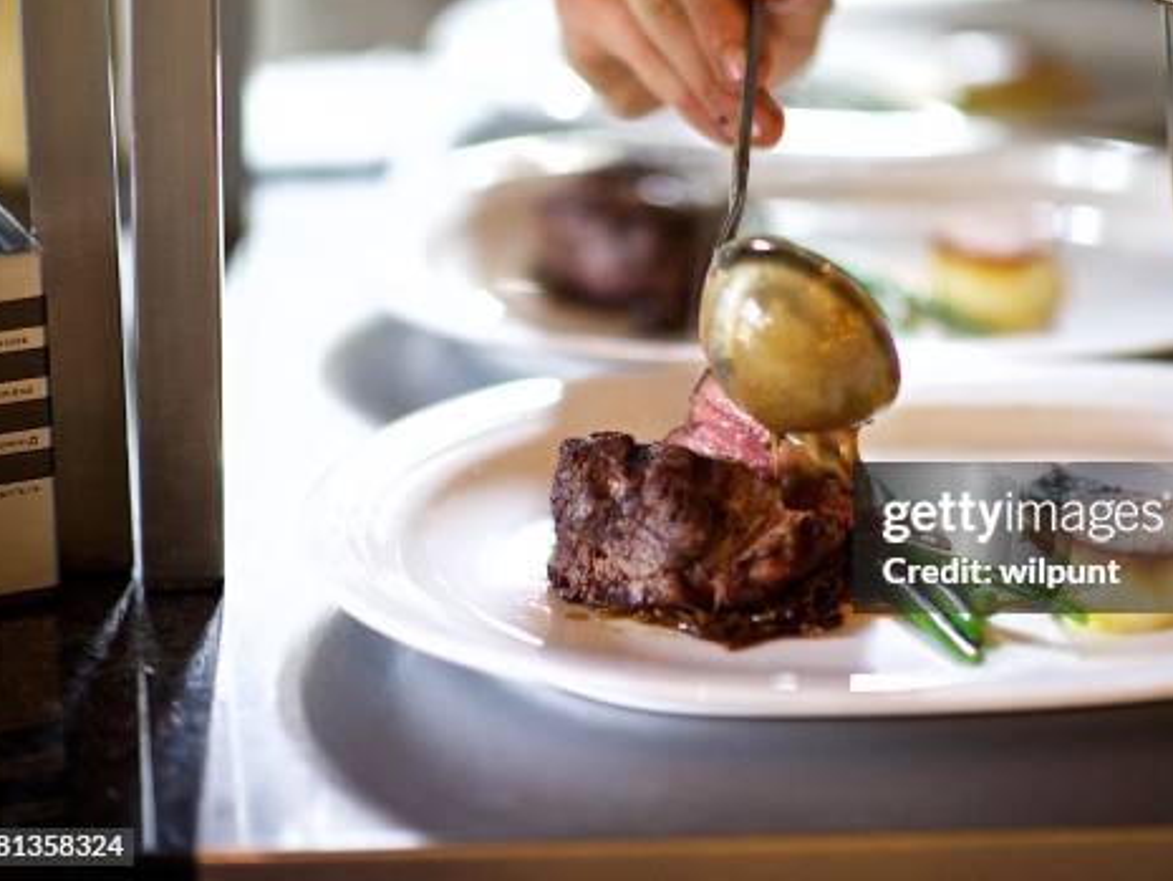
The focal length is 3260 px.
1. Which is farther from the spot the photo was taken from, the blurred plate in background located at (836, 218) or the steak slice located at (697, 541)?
I think the blurred plate in background.
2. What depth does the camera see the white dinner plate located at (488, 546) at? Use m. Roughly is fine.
Estimated at 0.88 metres.
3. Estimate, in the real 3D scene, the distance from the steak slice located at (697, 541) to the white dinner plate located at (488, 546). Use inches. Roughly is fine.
~3 inches
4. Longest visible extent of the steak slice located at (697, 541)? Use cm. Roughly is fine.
Estimated 8 centimetres.
